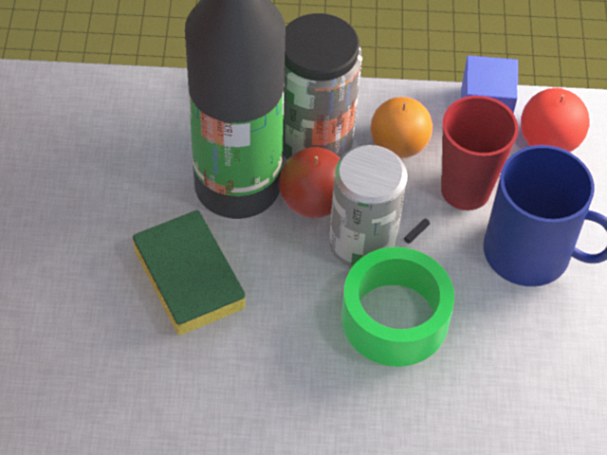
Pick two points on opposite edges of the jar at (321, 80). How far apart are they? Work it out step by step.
True size: about 13.4 cm
Endpoints: (320, 147), (324, 13)
Apparent size = sqrt((324 - 320)^2 + (147 - 13)^2) = 134 px
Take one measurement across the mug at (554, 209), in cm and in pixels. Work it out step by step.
True size: about 11.2 cm
Endpoints: (486, 233), (593, 196)
Apparent size = sqrt((593 - 486)^2 + (233 - 196)^2) = 113 px
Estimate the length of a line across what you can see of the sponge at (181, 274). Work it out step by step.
True size: about 7.3 cm
Endpoints: (155, 289), (222, 254)
Apparent size = sqrt((222 - 155)^2 + (289 - 254)^2) = 76 px
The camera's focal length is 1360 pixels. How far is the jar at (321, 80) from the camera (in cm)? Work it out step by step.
Depth = focal length * true size / apparent size = 1360 * 13.4 / 134 = 136.0 cm
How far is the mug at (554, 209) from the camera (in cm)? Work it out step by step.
Depth = focal length * true size / apparent size = 1360 * 11.2 / 113 = 134.8 cm
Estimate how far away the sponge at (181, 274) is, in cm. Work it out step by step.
Depth = focal length * true size / apparent size = 1360 * 7.3 / 76 = 130.6 cm
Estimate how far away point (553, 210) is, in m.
1.346
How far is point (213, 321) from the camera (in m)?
1.290
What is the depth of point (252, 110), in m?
1.217
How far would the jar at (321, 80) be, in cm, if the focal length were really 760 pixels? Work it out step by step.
Depth = focal length * true size / apparent size = 760 * 13.4 / 134 = 76.0 cm
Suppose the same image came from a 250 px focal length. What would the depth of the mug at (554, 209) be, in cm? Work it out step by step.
Depth = focal length * true size / apparent size = 250 * 11.2 / 113 = 24.8 cm
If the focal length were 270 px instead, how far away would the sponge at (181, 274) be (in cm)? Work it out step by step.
Depth = focal length * true size / apparent size = 270 * 7.3 / 76 = 25.9 cm
